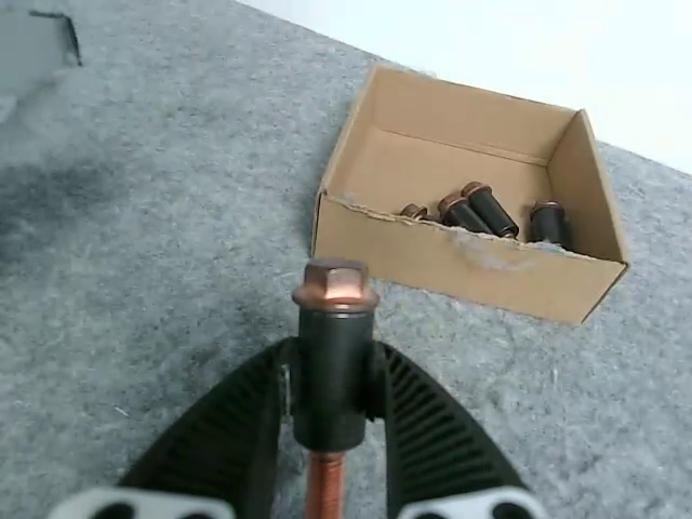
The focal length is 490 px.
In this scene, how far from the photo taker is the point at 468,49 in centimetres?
42.6

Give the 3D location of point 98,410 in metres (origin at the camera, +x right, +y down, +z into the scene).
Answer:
(-0.104, 0.060, 0.195)

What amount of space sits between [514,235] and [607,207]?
51 mm

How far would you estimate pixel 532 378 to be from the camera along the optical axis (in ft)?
0.770

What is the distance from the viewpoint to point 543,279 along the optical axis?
0.792ft

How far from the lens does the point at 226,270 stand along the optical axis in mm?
254

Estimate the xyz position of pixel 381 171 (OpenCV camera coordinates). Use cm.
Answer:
(1.5, -6.1, 33.3)

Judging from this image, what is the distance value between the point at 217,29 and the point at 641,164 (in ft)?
1.269

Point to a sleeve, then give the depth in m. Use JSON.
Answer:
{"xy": [332, 334], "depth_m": 0.110}

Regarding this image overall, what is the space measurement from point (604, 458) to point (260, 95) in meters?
0.330

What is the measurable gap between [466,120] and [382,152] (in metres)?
0.065

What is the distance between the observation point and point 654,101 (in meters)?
0.380

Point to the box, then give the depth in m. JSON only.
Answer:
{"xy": [466, 267], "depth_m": 0.244}

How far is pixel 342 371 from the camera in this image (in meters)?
0.113

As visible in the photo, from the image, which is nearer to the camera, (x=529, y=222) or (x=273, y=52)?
(x=529, y=222)

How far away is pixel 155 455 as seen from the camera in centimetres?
8.1

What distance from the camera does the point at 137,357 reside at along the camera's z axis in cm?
21.3

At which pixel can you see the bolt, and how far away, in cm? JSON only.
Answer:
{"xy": [334, 283], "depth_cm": 10.9}

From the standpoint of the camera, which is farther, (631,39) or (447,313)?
(631,39)

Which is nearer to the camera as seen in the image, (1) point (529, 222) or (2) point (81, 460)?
(2) point (81, 460)
